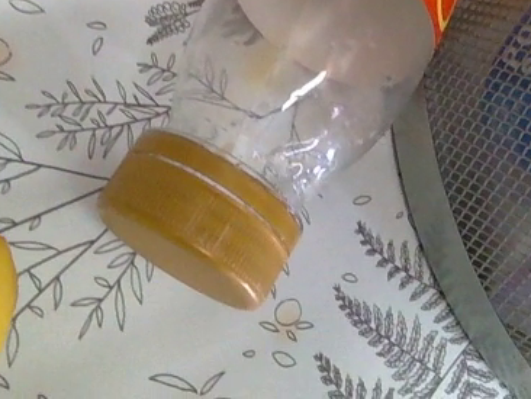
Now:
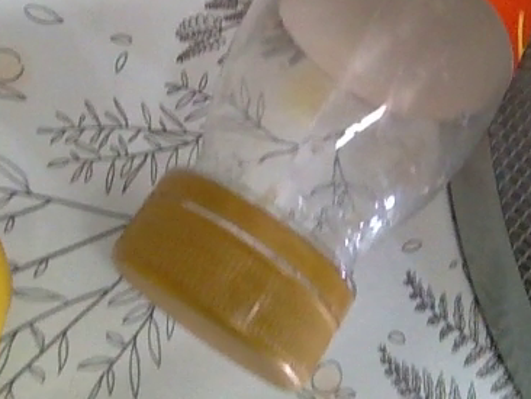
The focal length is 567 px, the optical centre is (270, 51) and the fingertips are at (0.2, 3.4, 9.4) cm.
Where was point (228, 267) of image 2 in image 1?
[194, 204]
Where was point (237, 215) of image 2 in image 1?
[200, 164]
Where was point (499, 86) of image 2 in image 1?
[422, 54]
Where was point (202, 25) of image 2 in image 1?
[168, 11]
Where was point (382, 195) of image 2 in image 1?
[323, 146]
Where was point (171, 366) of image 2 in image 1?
[152, 303]
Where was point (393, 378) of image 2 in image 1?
[347, 312]
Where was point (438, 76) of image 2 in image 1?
[368, 46]
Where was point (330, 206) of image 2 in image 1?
[279, 156]
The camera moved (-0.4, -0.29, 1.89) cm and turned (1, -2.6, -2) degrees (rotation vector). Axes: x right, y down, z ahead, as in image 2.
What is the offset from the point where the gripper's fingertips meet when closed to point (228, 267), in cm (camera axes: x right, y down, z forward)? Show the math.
Match in image 1: (194, 204)
Lens distortion: small
Corrected for the turn = (194, 204) rotated by (-1, 2.6, 2) degrees = (214, 212)
Parallax in y = 212 - 267 = -55 px
Pixels from centre = 212 - 51 = 161 px
Depth = (focal length · move down - pixels from centre · move ahead) / parallax = (567 · (-0.29) - 161 · 1.89) / (-55) = (-164.43 - 304.29) / (-55) = -468.72 / (-55) = 8.5 cm
Right of the camera = (x - centre x) · depth / focal length = (228 - 270) · 8.5 / 567 = -0.6 cm
Down from the camera = (y - centre y) · depth / focal length = (267 - 51) · 8.5 / 567 = 3.2 cm
From the fingertips = (right, down, depth) - fingertips = (-0.6, 3.2, 8.5) - (0.2, 3.4, 9.4) = (-0.8, -0.2, -0.9) cm
Would the fingertips close on that exact spot? yes
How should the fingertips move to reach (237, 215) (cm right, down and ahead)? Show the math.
Match in image 1: (200, 164)
Lens distortion: small
Corrected for the turn = (200, 164) rotated by (-1, 2.6, 2) degrees = (222, 172)
Parallax in y = 172 - 215 = -43 px
Pixels from centre = 172 - 51 = 121 px
Depth = (focal length · move down - pixels from centre · move ahead) / parallax = (567 · (-0.29) - 121 · 1.89) / (-43) = (-164.43 - 228.69) / (-43) = -393.12 / (-43) = 9.1 cm
Right of the camera = (x - centre x) · depth / focal length = (237 - 270) · 9.1 / 567 = -0.5 cm
Down from the camera = (y - centre y) · depth / focal length = (215 - 51) · 9.1 / 567 = 2.6 cm
From the fingertips = (right, down, depth) - fingertips = (-0.5, 2.6, 9.1) - (0.2, 3.4, 9.4) = (-0.7, -0.8, -0.3) cm
Would the fingertips close on that exact spot? yes
